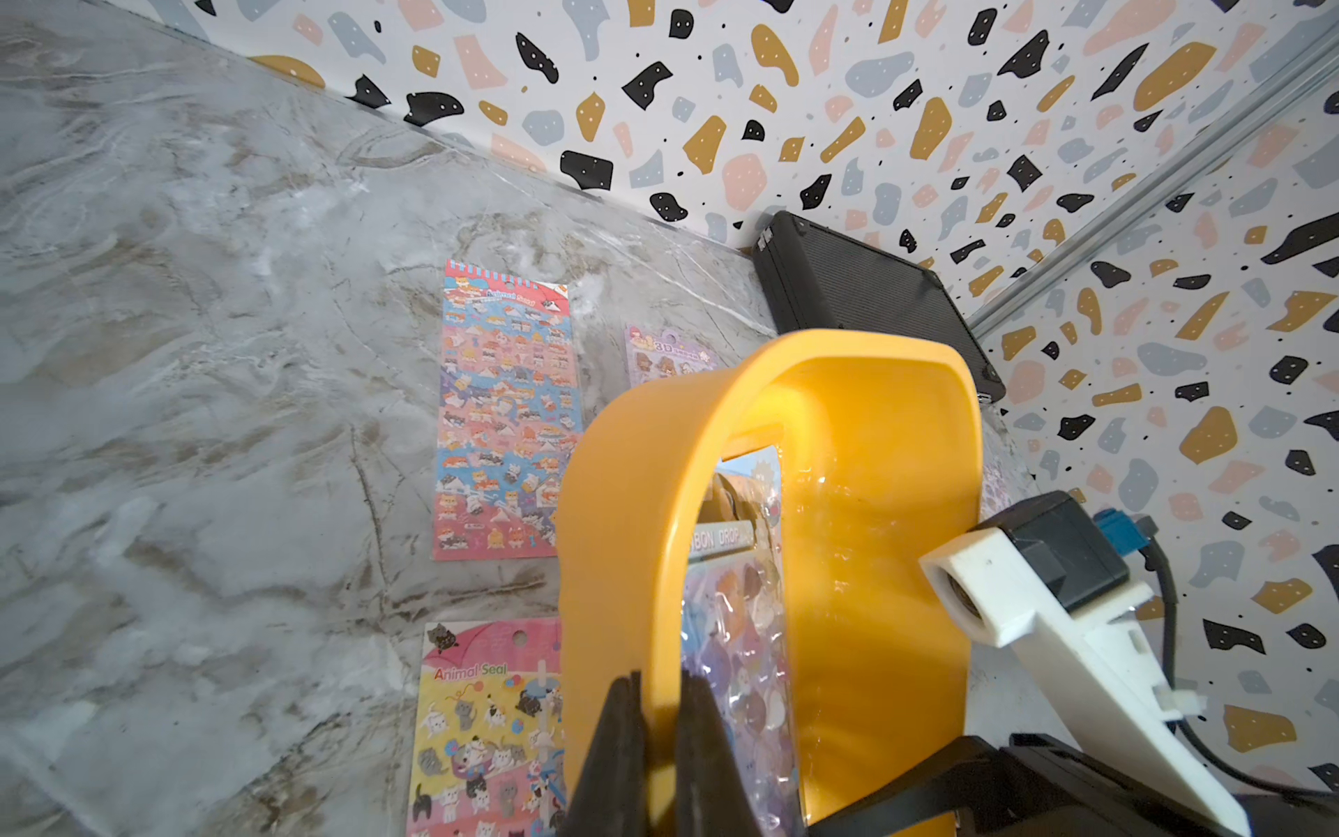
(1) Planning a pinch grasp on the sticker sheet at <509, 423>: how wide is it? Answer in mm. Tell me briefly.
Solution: I'd put it at 91 millimeters.
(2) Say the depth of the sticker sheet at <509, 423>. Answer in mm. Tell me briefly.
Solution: Looks like 310 millimeters.
